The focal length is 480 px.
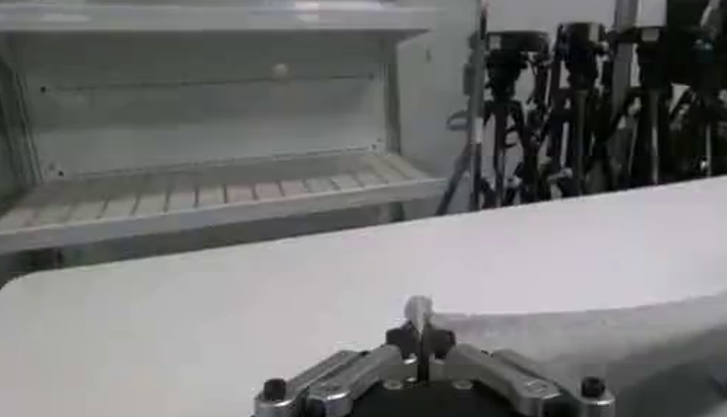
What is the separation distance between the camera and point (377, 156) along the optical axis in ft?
4.365

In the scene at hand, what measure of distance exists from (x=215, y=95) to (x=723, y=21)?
1.767m

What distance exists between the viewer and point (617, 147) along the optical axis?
1581 mm

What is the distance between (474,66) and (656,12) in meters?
1.452

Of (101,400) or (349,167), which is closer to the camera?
(101,400)

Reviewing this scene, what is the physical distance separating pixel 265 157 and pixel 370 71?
0.374 metres

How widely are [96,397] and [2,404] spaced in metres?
0.063

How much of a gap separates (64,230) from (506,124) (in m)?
1.015

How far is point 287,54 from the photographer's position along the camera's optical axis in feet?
4.167

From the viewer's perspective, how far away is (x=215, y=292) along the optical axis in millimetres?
493

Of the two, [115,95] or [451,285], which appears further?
[115,95]

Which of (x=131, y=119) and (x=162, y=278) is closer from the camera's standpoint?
(x=162, y=278)

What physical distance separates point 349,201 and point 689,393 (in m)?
0.774

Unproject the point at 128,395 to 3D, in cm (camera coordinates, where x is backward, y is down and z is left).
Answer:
(-34.7, 13.4, 16.7)

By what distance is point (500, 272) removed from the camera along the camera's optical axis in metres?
0.508

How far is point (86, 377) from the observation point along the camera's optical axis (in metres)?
0.371

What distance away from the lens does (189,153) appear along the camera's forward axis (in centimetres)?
126.6

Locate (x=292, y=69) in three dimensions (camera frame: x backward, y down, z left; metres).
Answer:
(-1.285, -0.367, 0.184)

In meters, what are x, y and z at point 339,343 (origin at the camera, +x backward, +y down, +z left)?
(-0.396, 0.112, 0.019)

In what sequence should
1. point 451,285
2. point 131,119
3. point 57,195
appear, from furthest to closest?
point 131,119 → point 57,195 → point 451,285

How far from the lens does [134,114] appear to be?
1203 mm

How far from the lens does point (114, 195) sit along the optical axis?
1.058m

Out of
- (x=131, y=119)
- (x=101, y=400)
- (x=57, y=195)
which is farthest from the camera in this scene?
(x=131, y=119)
